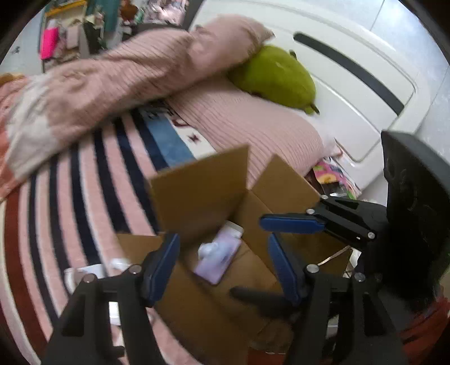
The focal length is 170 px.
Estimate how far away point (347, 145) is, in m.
0.51
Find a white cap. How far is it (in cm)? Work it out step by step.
Location: (206, 250)
Endpoints: (197, 253), (217, 243)
Span in the image = √((217 - 197)² + (253 - 243)²) = 22 px
Physical span ≈ 3.5 cm
Distance from the camera = focal length · physical span / span in the image = 170 · 3.5 / 22 = 27.0 cm
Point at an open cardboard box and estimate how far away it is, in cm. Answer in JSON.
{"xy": [202, 191], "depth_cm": 19.4}
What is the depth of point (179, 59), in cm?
33.7
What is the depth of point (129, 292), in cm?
5.8
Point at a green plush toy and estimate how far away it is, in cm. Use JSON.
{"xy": [276, 76], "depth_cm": 46.0}
